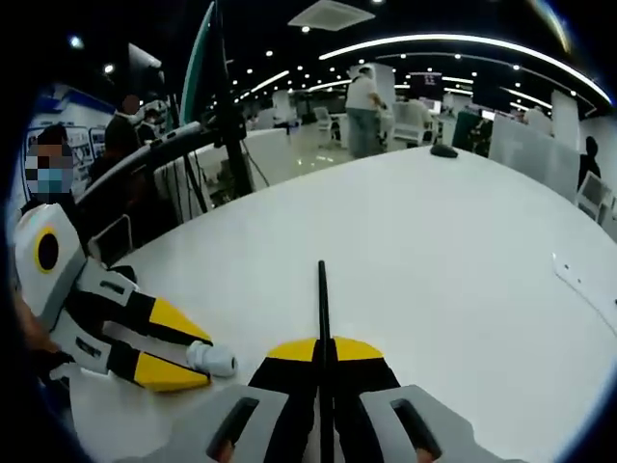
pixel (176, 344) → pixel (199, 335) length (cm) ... 3.9
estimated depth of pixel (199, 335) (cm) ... 11.1
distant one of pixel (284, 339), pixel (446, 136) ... pixel (446, 136)
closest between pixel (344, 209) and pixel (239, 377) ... pixel (239, 377)
